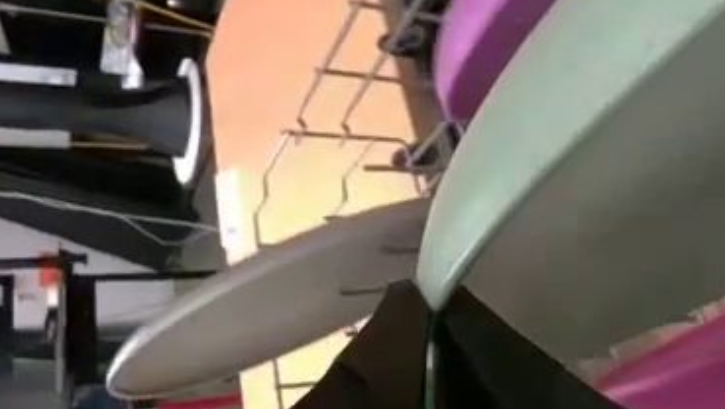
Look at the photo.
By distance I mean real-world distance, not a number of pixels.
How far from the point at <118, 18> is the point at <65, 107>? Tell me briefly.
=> Roughly 0.46 meters in a straight line.
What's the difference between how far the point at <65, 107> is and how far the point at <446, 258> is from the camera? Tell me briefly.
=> by 1.76 meters
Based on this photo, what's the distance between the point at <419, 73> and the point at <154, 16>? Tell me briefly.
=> Close to 1.80 meters.
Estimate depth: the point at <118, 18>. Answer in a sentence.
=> The depth is 2.16 meters.
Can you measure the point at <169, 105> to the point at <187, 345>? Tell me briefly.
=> Just about 1.69 meters.
